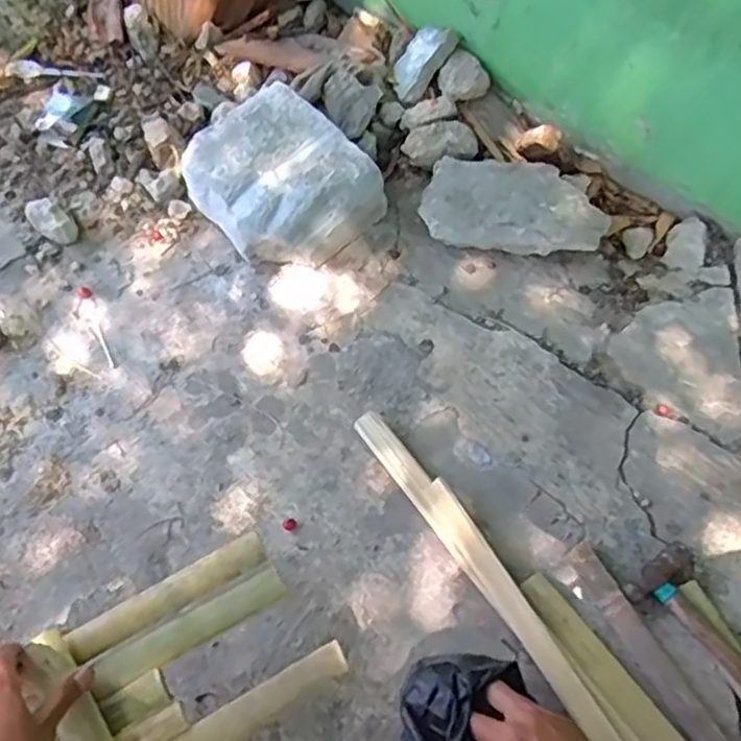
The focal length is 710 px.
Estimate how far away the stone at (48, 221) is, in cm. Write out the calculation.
Endpoints: (28, 202), (76, 241)
Physical size ~ 8.7 cm
Apparent size = sqrt((76 - 28)**2 + (241 - 202)**2) = 62 px
Distance from the camera = focal length * physical size / apparent size = 710 * 8.7 / 62 = 99.6 cm
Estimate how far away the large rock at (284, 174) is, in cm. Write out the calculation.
Endpoints: (221, 118), (343, 248)
Physical size ~ 24.2 cm
Apparent size = sqrt((343 - 221)**2 + (248 - 118)**2) = 178 px
Distance from the camera = focal length * physical size / apparent size = 710 * 24.2 / 178 = 96.5 cm
